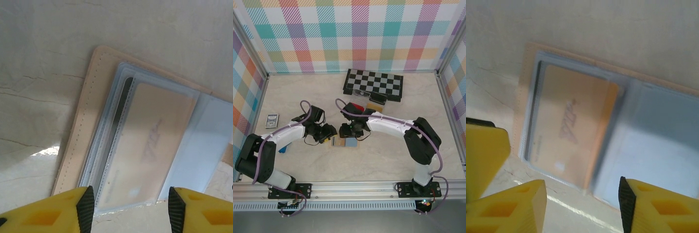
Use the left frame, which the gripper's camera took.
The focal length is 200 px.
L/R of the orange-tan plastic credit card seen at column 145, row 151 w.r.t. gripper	Right.
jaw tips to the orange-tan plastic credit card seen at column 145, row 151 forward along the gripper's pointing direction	4.4 cm.
